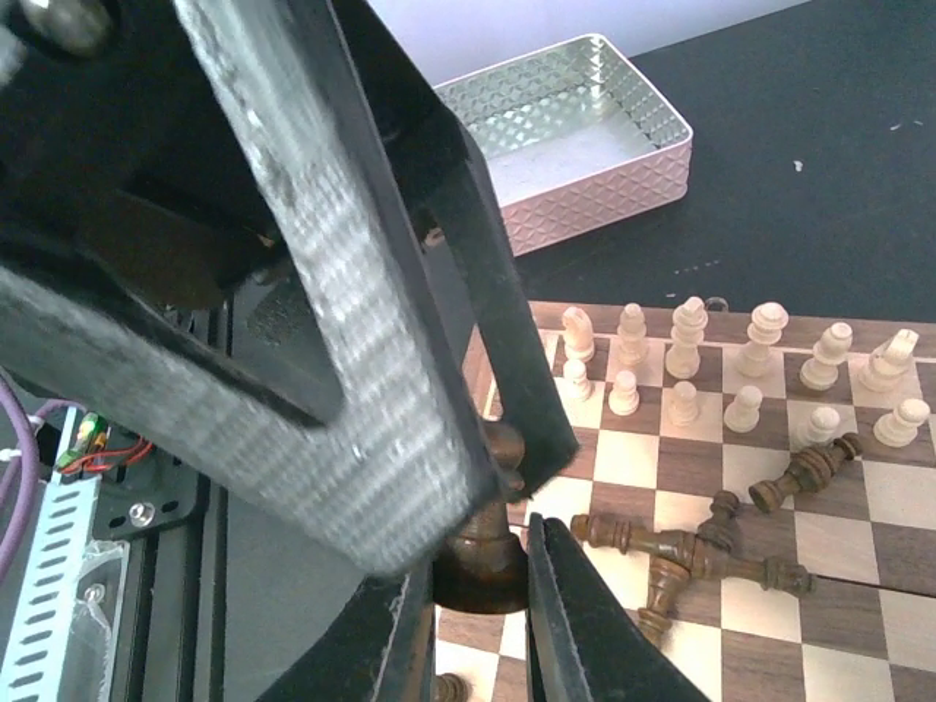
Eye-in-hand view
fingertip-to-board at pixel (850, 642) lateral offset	right: 153mm
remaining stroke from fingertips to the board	87mm
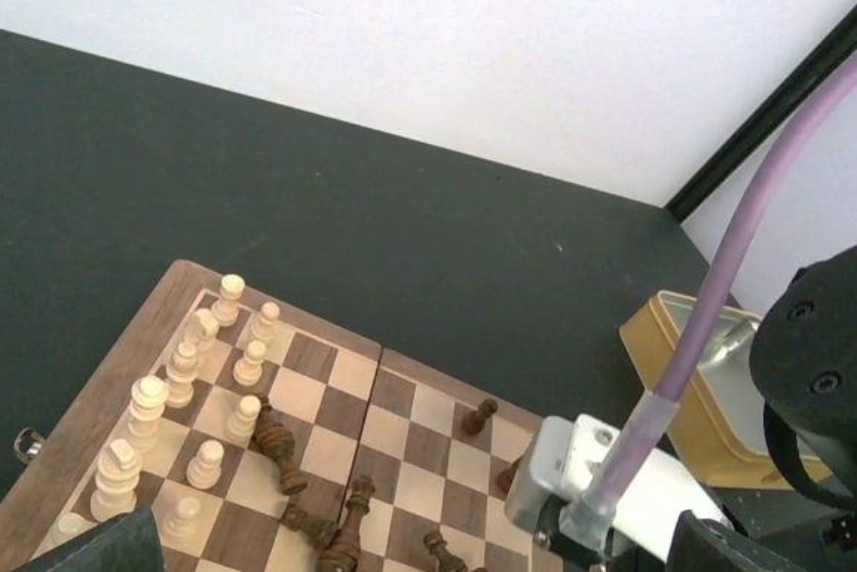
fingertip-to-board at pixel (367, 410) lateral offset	left: 32mm
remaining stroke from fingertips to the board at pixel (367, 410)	235mm
